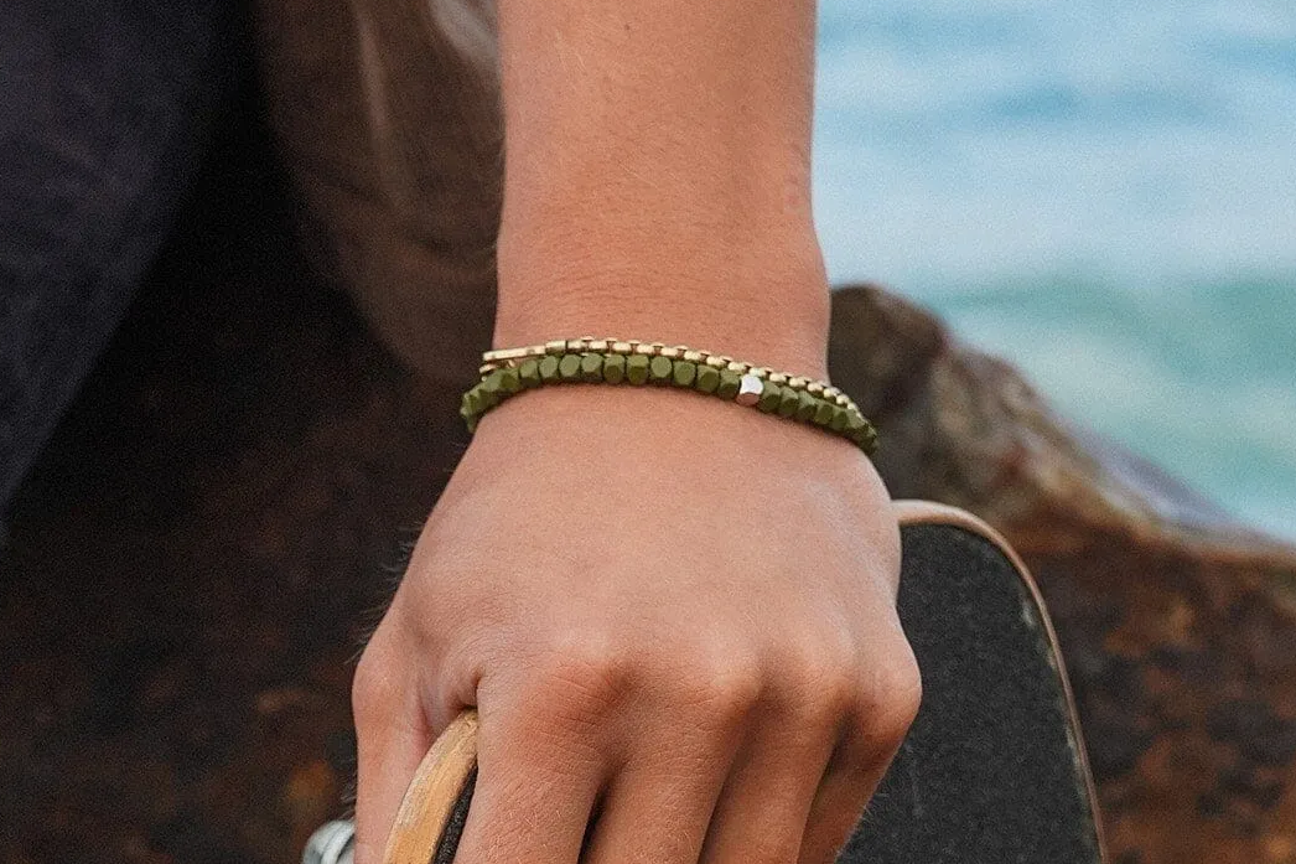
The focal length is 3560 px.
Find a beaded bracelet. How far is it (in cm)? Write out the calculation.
Position in the image: (665, 374)
Edges: (483, 363), (869, 418)
Apparent span = sqrt((869 - 483)^2 + (418 - 363)^2) = 390 px
Actual span: about 6.8 cm
Depth = focal length * actual span / apparent span = 3560 * 6.8 / 390 = 62.1 cm
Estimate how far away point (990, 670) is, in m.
0.750
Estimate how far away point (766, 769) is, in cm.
59.8
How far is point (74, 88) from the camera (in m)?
0.755
